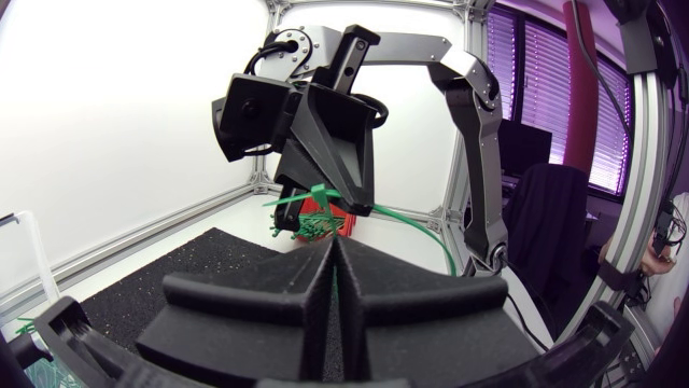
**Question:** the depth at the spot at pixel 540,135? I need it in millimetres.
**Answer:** Looks like 1392 millimetres.

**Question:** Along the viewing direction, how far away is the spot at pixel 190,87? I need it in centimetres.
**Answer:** The depth is 55.0 centimetres.

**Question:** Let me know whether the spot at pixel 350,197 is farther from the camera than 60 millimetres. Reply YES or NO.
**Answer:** YES

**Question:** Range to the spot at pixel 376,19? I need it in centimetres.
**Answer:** 71.6 centimetres.

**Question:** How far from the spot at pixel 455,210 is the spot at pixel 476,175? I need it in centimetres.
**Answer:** Around 43.9 centimetres, point to point.

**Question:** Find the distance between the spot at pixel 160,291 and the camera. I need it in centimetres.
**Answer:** The depth is 31.2 centimetres.

